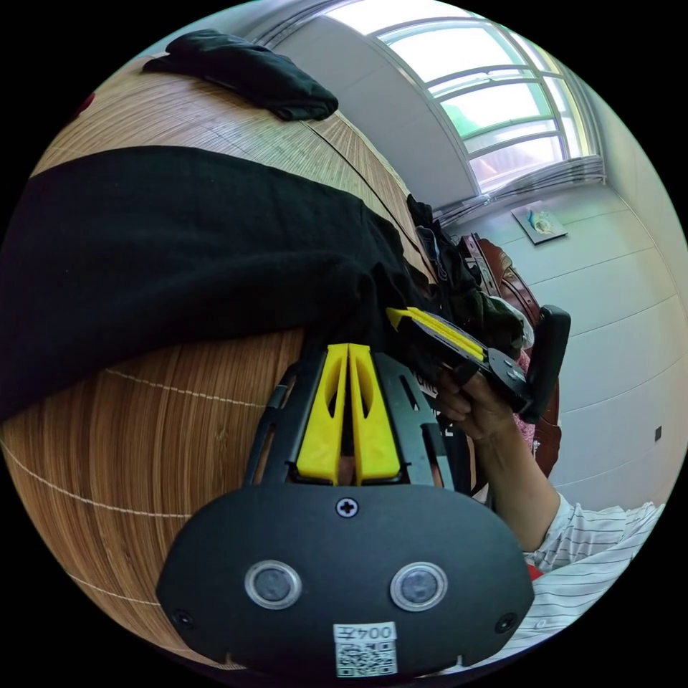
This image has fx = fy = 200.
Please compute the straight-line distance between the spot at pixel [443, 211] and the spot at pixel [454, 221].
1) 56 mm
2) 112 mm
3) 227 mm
3
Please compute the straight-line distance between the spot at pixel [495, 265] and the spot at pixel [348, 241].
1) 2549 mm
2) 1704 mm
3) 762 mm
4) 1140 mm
1
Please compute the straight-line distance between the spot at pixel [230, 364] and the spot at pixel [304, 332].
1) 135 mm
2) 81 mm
2
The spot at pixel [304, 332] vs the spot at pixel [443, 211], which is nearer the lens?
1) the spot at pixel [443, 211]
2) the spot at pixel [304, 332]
2
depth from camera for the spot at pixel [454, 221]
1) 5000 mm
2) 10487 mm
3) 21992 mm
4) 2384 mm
4
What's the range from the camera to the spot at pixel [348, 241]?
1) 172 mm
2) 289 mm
2
